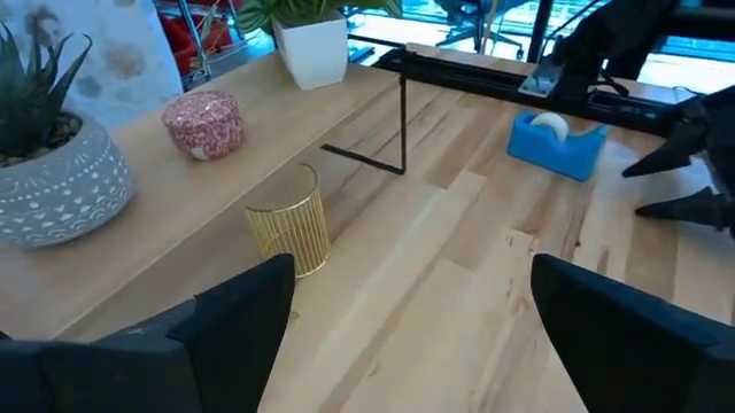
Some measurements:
Relative to where the white pot at column 312, row 45 is, is the grey patterned pot at column 67, row 189 farther from the lens or closer to it? Answer: closer
The grey patterned pot at column 67, row 189 is the target. Which way does the white pot at column 312, row 45 have to move in the image to reach it, right or left? Answer: left
